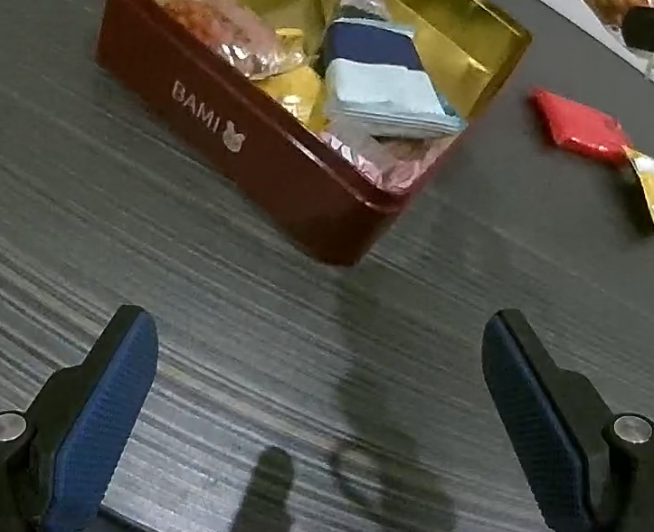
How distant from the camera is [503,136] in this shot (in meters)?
0.371

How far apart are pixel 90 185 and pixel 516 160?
0.272m

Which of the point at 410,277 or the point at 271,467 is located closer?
the point at 271,467

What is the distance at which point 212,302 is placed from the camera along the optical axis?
0.735ft

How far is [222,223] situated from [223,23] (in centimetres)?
10.3

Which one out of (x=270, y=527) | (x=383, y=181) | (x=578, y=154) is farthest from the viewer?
(x=578, y=154)

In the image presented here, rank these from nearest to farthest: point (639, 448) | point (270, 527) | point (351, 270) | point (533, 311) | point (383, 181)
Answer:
point (639, 448) → point (270, 527) → point (383, 181) → point (351, 270) → point (533, 311)

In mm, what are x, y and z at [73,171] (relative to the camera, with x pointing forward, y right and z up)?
(224, -111, 38)

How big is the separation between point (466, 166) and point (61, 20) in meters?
0.257

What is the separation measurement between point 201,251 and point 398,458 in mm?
120

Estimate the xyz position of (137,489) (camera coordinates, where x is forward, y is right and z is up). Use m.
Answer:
(0.177, -0.064, -0.080)

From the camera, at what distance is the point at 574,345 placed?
29.6cm

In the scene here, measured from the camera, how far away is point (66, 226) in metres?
0.211

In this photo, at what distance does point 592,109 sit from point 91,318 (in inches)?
16.49

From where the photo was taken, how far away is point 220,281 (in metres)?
0.231

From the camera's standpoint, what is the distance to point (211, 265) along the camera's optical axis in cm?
23.2

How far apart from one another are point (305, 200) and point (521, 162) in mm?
193

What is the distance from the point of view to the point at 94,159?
23.2 centimetres

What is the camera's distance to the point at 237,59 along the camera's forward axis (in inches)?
9.75

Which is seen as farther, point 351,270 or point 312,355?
point 351,270

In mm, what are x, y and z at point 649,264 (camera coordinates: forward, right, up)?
(370, 241, -8)

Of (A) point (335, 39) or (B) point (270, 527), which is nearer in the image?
(B) point (270, 527)

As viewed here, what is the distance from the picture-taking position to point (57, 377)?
0.089m
